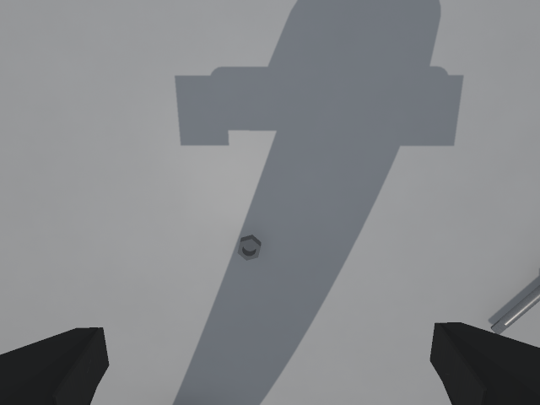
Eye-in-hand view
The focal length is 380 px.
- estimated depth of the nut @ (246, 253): 291mm.
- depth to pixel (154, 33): 248mm.
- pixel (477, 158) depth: 269mm.
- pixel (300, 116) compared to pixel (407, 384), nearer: Pixel (300, 116).
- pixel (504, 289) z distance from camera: 301mm.
